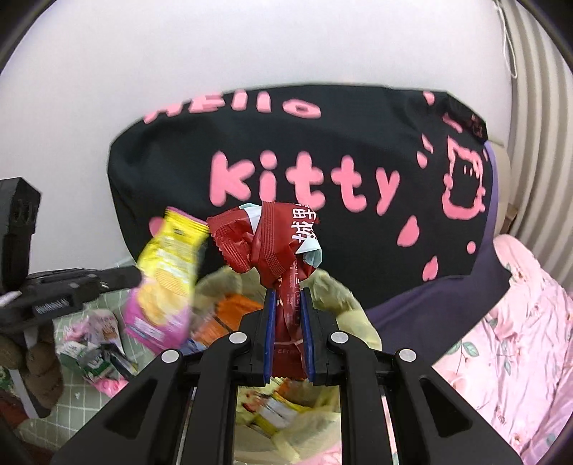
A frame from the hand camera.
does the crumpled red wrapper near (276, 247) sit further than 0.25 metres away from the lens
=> No.
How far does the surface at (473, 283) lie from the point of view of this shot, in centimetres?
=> 49.1 centimetres.
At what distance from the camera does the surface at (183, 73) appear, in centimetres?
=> 23.9 centimetres.
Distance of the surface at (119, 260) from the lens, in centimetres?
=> 36.0 centimetres.
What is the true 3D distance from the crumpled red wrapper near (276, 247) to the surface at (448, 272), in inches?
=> 24.6 inches.
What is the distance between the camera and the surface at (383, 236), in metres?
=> 0.332 metres.
